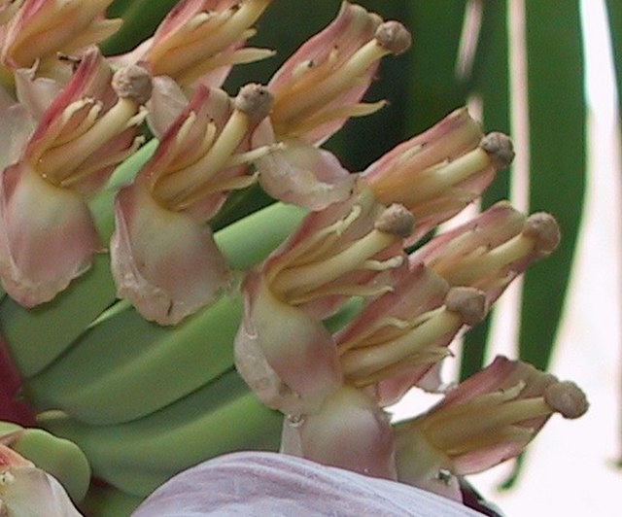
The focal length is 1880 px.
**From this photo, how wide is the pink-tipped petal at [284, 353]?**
Roughly 27 mm.

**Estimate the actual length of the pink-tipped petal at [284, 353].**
41 mm end to end.

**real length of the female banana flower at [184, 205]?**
Estimated 70 mm.

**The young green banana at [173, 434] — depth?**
Depth: 566 mm.

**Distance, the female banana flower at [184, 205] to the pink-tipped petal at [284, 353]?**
Roughly 50 mm in a straight line.

